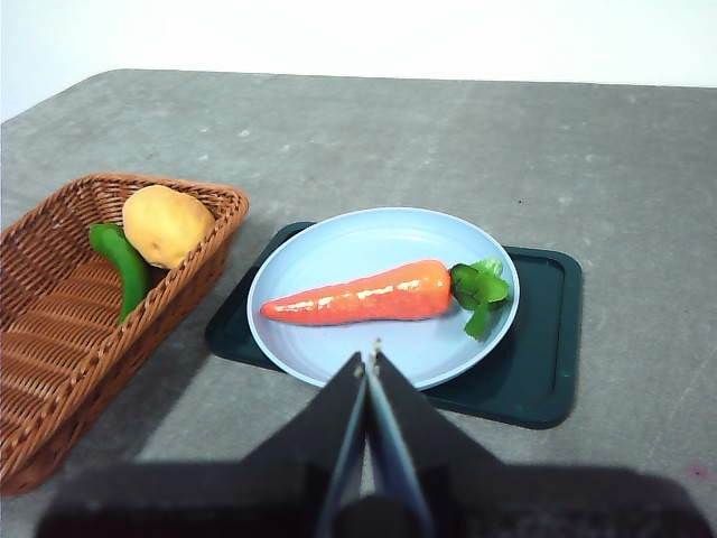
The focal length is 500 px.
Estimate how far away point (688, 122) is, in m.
0.55
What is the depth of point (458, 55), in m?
0.69
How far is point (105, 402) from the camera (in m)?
0.34
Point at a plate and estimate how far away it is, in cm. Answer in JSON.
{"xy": [337, 240], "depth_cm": 43.0}
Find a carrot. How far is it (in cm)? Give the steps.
Pixel: (370, 304)
Edges: (272, 319), (451, 283)
Size in the image = √((451 − 272)² + (319 − 283)²) = 183 px
Actual size ≈ 13.0 cm
Depth = focal length × actual size ÷ size in the image = 500 × 13.0 ÷ 183 = 35.5 cm
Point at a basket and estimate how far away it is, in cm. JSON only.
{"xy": [67, 337], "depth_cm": 39.6}
